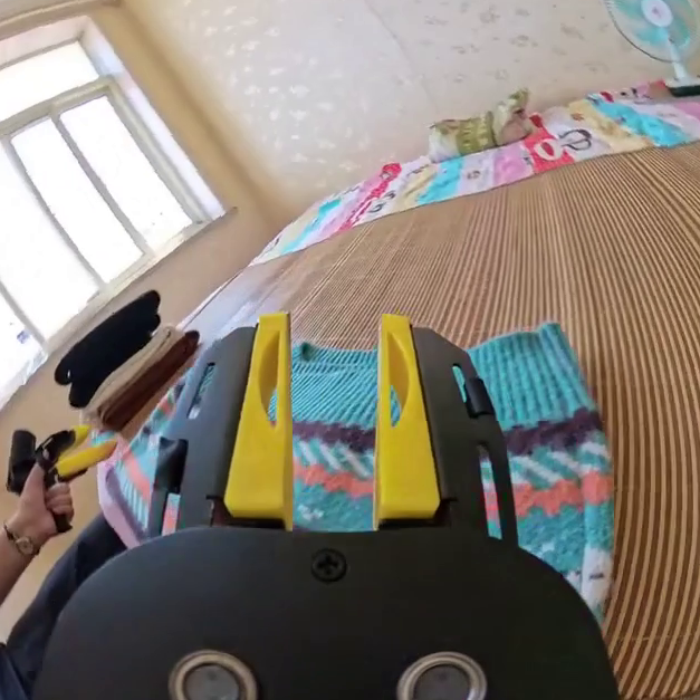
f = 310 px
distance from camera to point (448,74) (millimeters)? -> 1084
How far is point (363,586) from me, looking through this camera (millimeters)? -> 45
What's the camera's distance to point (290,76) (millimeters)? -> 1356
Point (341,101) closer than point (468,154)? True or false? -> false
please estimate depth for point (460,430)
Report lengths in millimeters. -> 78
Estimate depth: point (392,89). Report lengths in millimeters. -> 1243
